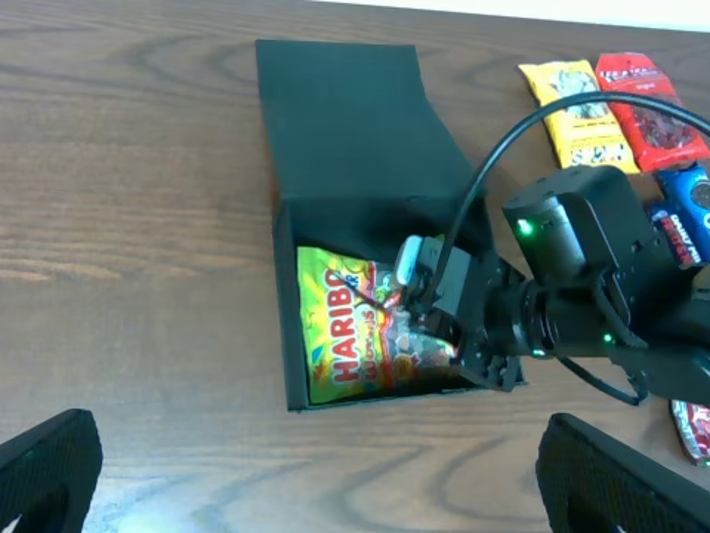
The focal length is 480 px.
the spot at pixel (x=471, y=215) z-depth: 47 centimetres
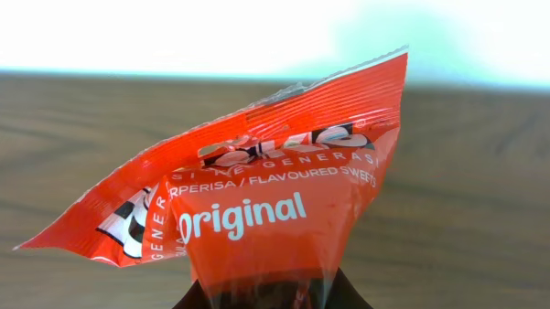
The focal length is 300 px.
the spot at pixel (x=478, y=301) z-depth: 20 centimetres
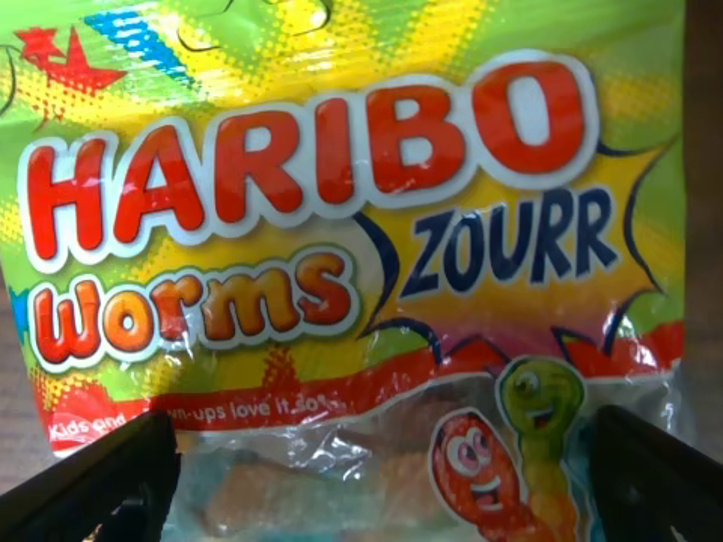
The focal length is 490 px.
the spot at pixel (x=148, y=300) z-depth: 9 centimetres
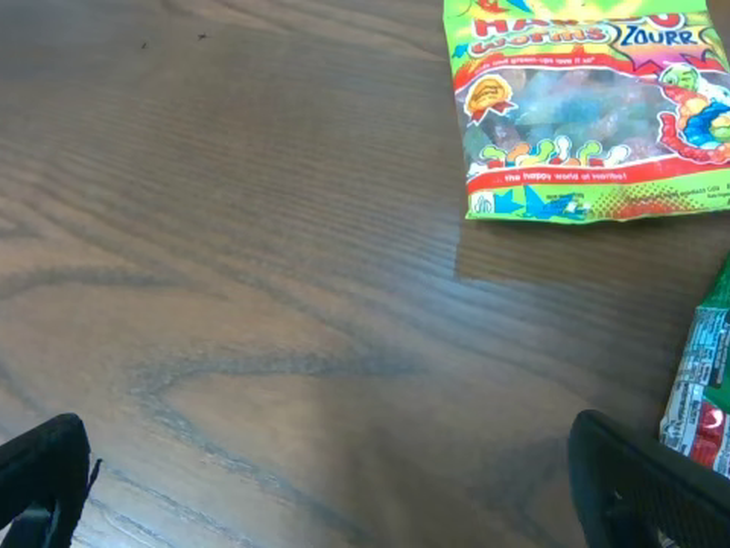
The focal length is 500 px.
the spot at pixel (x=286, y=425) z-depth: 19 centimetres
